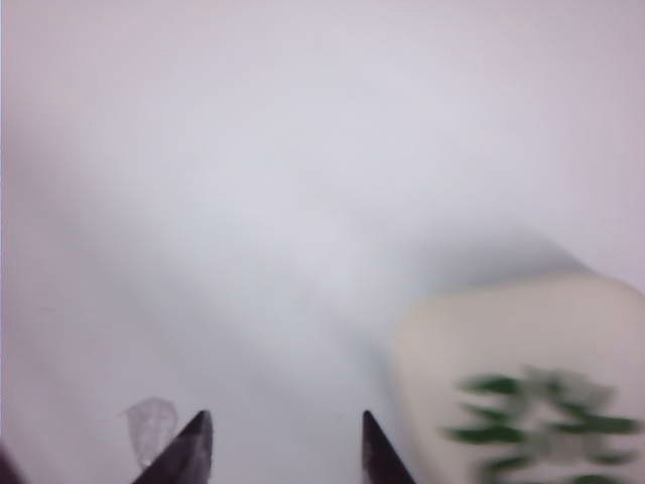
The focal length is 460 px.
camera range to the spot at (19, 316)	11 in
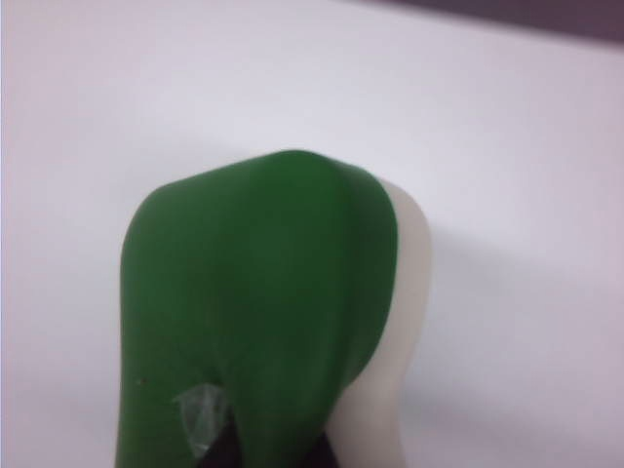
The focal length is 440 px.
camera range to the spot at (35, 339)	8 in
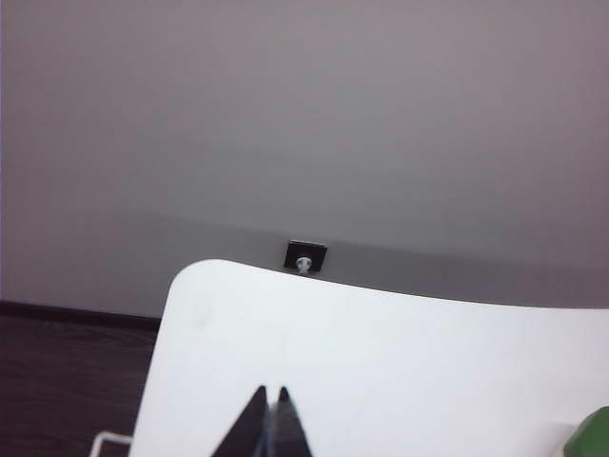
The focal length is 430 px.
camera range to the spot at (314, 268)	39 in
